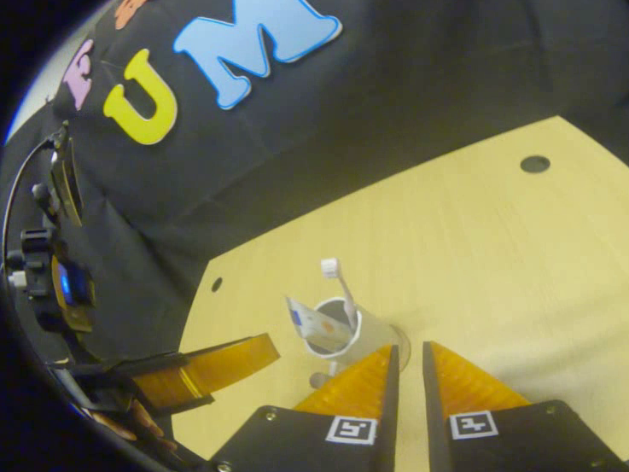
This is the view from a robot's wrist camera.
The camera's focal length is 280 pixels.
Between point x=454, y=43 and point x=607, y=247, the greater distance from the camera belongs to point x=454, y=43.
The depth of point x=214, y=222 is 808 millimetres.
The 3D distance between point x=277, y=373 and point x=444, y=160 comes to 555 millimetres.
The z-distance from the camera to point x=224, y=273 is 817 millimetres.
